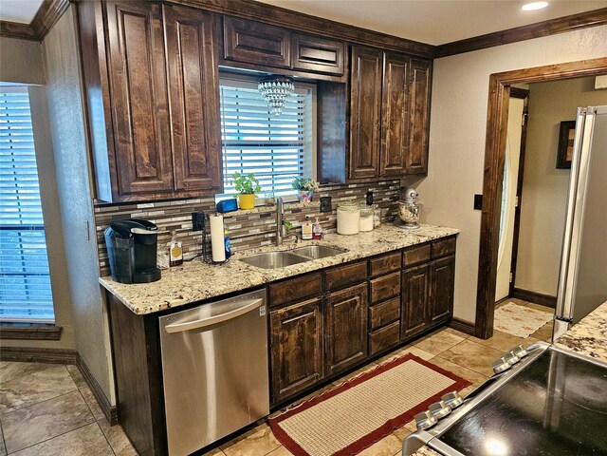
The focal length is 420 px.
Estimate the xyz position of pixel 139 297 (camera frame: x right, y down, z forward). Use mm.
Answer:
(-796, 339, 2025)

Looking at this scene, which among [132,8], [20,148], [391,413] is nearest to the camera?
[132,8]

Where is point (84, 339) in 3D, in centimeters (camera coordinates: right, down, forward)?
(-157, 80, 299)

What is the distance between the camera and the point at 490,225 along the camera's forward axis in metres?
3.47

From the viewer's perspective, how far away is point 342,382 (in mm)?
2934

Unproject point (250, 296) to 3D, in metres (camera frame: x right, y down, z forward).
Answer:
(-0.29, 0.38, 2.30)

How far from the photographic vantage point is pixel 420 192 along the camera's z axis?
396 centimetres

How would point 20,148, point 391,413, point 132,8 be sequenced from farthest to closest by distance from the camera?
point 20,148, point 391,413, point 132,8

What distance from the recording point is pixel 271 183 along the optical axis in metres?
3.30

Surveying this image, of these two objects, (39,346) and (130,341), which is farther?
(39,346)

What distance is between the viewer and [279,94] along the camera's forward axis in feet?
9.98

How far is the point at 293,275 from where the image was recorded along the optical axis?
2496 millimetres

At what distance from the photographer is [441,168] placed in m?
3.77

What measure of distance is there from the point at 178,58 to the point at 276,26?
2.38 feet

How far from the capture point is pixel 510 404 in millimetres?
1141

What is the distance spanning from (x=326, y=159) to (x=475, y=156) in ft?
4.14

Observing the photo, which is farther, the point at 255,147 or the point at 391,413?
the point at 255,147

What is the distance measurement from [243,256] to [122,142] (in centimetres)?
108

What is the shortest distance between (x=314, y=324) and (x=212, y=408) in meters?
0.79

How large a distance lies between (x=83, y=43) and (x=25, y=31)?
955 mm

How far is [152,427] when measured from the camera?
2062mm

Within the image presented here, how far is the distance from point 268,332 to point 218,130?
1.23 m

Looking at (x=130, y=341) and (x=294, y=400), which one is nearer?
(x=130, y=341)
